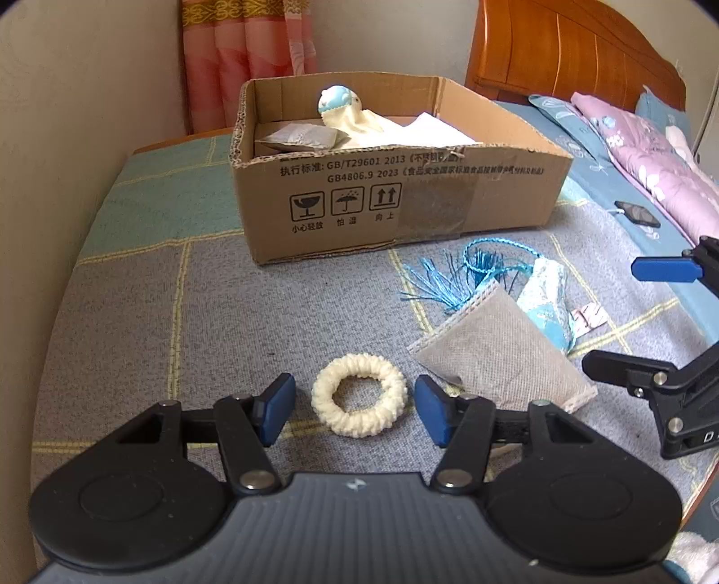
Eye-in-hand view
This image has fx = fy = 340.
Could you tell me how far apart the grey checked bedspread at column 179, row 324 and the pale blue embroidered pouch at column 545, row 296 really are?
21.4 centimetres
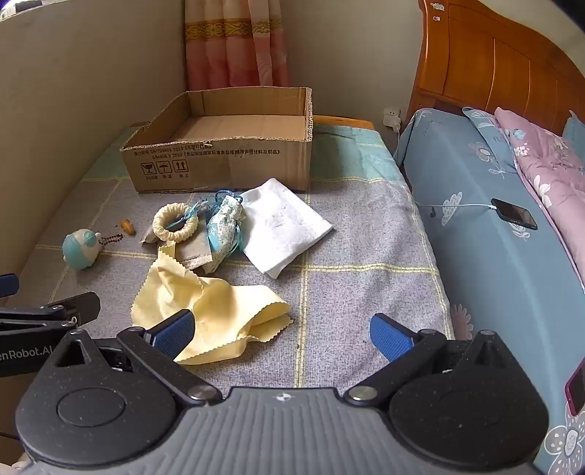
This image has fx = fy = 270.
Could you tell me how far apart the yellow cloth at column 211, row 302 and the blue-white round toy at column 80, row 247 really are?
17.2 centimetres
